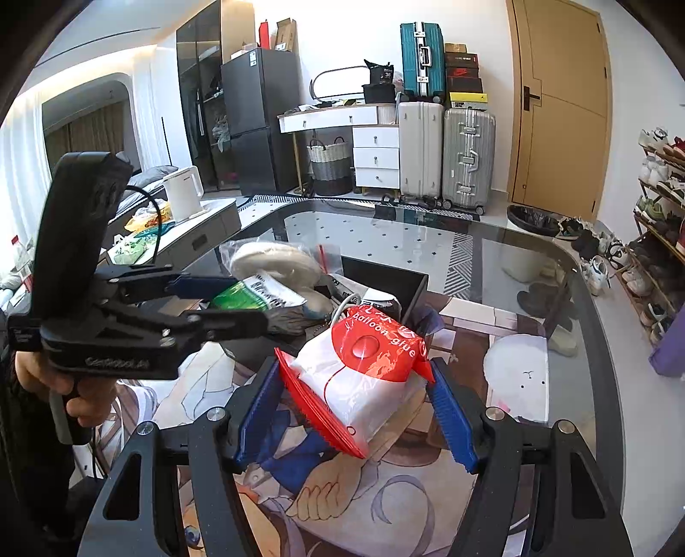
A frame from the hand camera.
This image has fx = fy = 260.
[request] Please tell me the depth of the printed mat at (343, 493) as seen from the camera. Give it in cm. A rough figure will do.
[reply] 15cm
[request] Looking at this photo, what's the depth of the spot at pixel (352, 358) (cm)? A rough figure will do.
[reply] 11cm
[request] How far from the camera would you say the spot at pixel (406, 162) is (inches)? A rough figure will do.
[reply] 65in
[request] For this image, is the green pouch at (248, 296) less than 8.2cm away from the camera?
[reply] no
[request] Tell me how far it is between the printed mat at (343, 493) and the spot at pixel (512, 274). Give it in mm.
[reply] 375mm
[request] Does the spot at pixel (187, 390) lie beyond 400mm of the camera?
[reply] no
